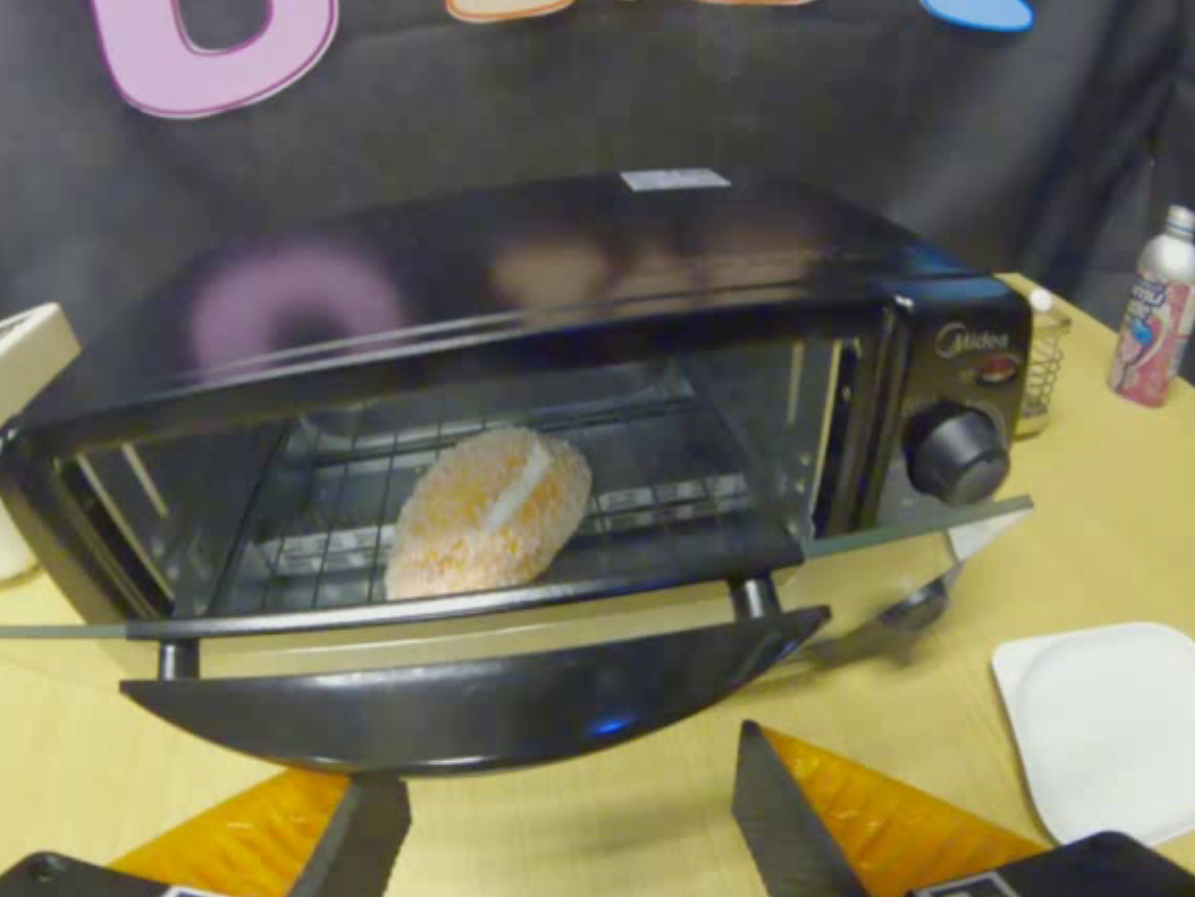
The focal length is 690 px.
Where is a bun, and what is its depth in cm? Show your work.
Location: (486, 513)
Edge pixels: (396, 519), (592, 498)
Size in pixels = sqrt((592 - 396)^2 + (519 - 498)^2) = 197 px
Physical size ≈ 6.8 cm
Depth = focal length * physical size / size in pixels = 690 * 6.8 / 197 = 23.8 cm
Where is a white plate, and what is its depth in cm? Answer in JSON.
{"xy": [1118, 729], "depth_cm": 21.8}
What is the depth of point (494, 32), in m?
0.481
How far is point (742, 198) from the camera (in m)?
0.269
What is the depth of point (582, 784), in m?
0.251
